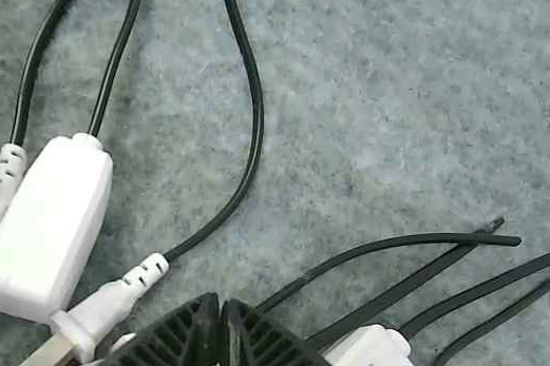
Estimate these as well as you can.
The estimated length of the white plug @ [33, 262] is 6 centimeters.
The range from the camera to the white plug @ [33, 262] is 12 centimeters.
